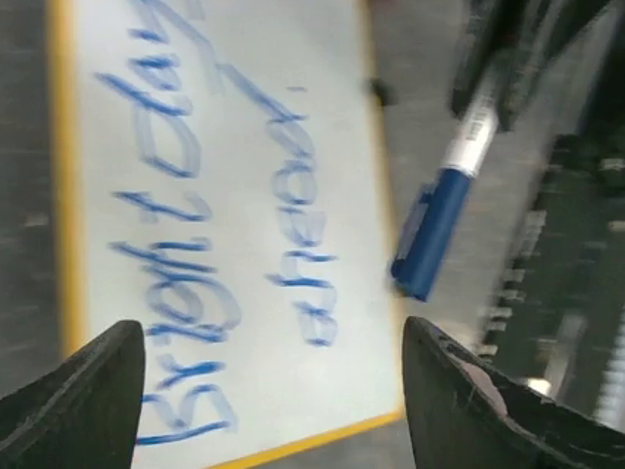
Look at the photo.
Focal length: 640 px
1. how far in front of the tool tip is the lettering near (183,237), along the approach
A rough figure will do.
5 inches
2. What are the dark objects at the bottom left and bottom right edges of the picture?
The gripper's fingers
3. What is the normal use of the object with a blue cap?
Writing or drawing
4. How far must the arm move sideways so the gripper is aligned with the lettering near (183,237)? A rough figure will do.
Left: 2 inches
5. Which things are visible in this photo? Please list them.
Whiteboard with handwriting, blue-and-white marker, black gripper parts
